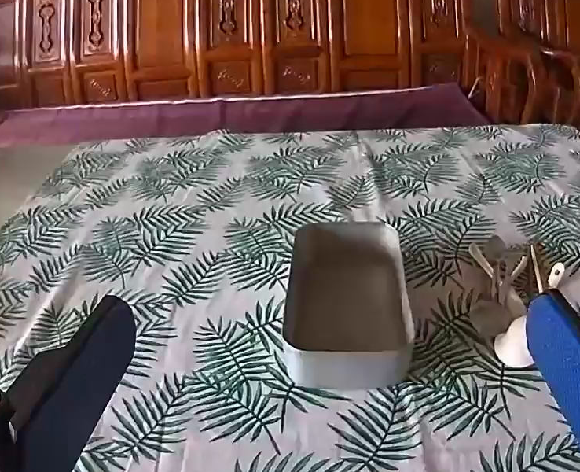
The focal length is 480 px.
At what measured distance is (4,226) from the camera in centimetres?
69.4

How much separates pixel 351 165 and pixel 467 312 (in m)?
0.380

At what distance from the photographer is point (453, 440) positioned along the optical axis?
0.376 m

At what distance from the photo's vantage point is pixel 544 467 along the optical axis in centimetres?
33.4

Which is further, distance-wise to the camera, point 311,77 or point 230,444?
point 311,77

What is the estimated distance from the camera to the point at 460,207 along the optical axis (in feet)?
2.244

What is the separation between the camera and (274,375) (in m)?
0.456

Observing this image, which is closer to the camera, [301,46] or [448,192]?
[448,192]

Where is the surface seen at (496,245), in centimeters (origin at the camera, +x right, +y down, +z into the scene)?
(25.9, 1.8, 57.3)

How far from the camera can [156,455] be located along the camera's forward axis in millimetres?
382

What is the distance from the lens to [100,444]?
388mm

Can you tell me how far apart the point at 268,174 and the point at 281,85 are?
31.84 inches

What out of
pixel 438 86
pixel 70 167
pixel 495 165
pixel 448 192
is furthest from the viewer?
pixel 438 86

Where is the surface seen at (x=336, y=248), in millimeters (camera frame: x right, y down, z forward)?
(56, 15, 586)

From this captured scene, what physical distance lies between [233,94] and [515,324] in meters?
1.292

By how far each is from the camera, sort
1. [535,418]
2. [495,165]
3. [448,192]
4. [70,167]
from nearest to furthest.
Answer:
[535,418] < [448,192] < [495,165] < [70,167]

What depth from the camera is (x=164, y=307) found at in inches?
21.42

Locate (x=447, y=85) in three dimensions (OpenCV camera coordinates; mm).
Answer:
(506, -477, 1440)

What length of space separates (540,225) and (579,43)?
118.3 cm

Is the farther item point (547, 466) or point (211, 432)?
point (211, 432)

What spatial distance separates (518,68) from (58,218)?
3.571ft

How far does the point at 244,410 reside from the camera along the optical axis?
424 millimetres

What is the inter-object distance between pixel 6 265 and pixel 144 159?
35.2cm
